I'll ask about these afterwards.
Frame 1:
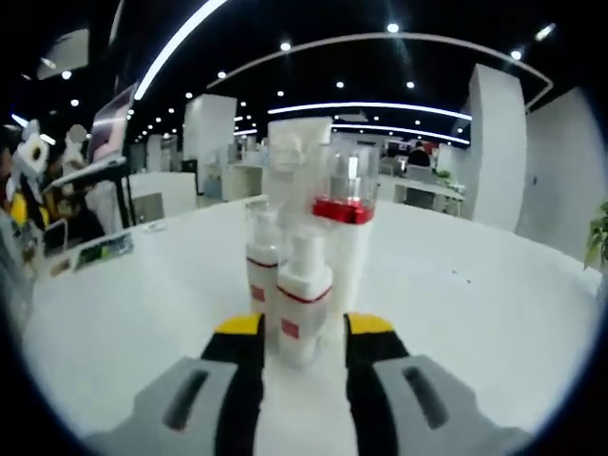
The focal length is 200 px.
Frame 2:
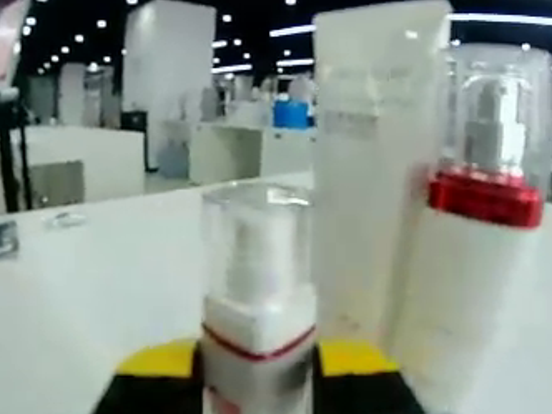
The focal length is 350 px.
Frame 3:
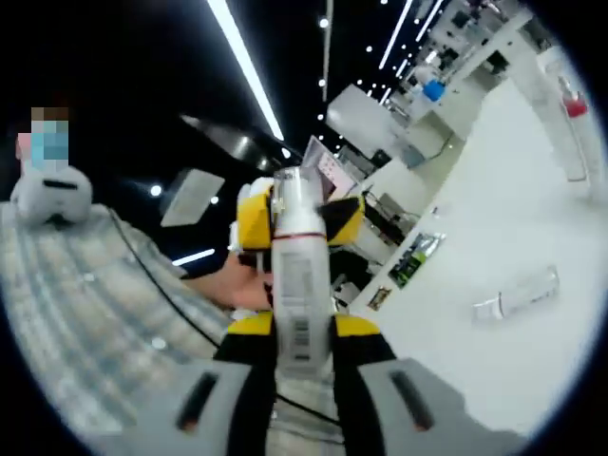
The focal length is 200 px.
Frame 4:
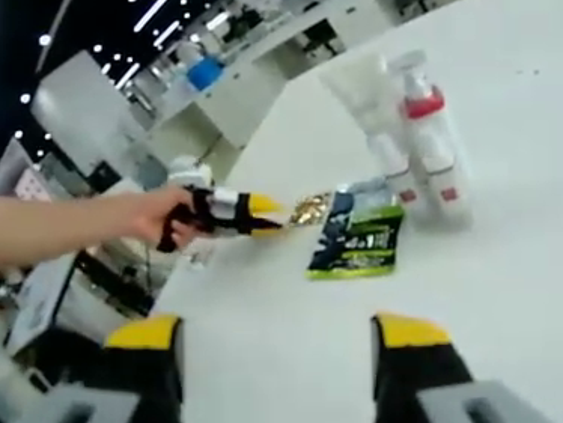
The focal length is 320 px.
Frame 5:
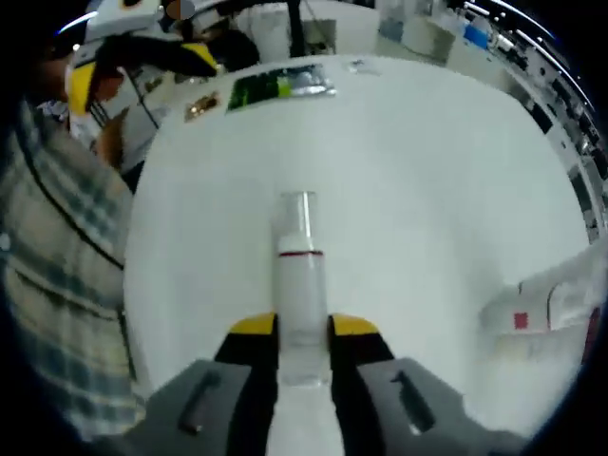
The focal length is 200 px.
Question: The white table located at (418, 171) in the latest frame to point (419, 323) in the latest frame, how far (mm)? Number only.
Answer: 140

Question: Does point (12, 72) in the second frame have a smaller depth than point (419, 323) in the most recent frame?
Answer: nope

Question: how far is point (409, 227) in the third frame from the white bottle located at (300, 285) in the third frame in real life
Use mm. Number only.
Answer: 2183

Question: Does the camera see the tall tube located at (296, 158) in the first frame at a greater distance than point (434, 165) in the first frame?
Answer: nope

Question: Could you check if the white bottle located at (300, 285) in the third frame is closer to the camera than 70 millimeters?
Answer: nope

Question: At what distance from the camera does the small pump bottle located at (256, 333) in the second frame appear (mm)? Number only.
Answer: 93

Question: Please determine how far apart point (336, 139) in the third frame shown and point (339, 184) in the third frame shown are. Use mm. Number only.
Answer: 5295

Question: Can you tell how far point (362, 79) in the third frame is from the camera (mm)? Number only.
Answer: 4271

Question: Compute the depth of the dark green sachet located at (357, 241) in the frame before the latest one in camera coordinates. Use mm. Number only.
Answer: 365

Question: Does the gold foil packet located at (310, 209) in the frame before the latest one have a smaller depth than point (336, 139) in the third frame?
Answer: yep

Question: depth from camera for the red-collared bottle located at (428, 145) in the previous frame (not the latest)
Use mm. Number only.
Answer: 241

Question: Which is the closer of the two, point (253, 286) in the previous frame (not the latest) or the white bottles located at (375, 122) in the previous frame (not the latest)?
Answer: white bottles located at (375, 122) in the previous frame (not the latest)

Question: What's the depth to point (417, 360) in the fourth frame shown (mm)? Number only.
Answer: 78

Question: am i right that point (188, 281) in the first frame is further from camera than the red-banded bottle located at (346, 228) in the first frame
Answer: yep

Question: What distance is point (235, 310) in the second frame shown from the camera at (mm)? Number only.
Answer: 95

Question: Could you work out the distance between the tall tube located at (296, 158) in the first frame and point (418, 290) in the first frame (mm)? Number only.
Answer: 231

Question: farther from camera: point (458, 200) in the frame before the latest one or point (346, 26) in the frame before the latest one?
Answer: point (346, 26) in the frame before the latest one

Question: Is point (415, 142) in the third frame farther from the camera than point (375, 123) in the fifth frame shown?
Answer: yep

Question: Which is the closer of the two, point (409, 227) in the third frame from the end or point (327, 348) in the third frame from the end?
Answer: point (327, 348) in the third frame from the end

